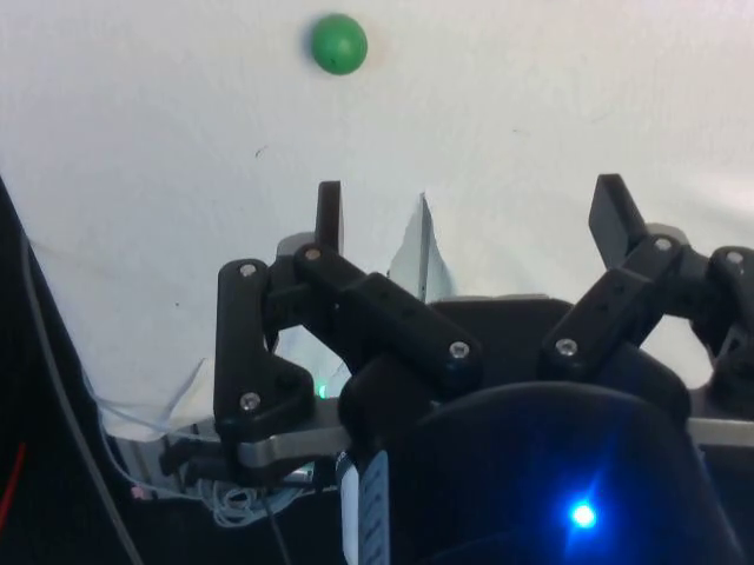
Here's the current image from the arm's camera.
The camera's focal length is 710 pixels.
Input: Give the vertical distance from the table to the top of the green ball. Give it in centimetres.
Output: It reaches 4.0cm.
